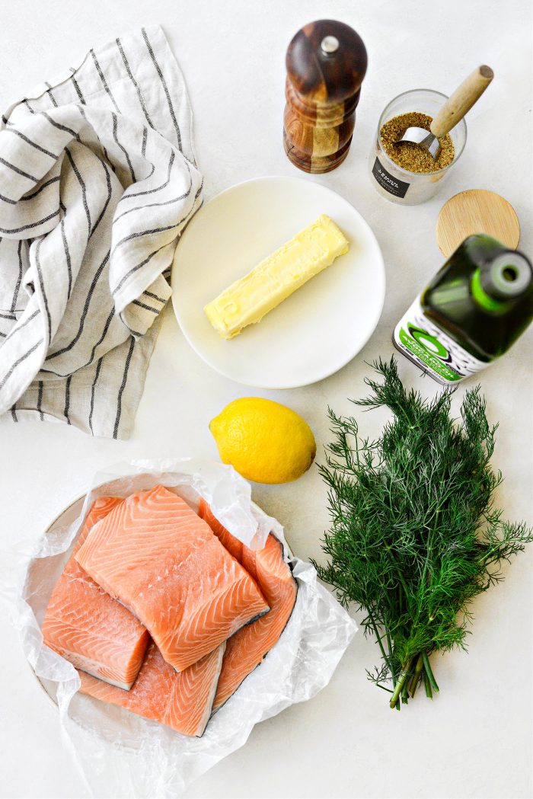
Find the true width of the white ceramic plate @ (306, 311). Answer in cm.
approx. 16.3 cm
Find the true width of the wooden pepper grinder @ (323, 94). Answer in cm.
approx. 4.8 cm
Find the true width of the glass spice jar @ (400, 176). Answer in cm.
approx. 6.4 cm
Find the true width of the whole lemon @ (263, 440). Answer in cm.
approx. 6.0 cm
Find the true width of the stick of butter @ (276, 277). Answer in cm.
approx. 3.2 cm
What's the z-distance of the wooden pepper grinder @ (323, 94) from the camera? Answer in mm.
approx. 578 mm
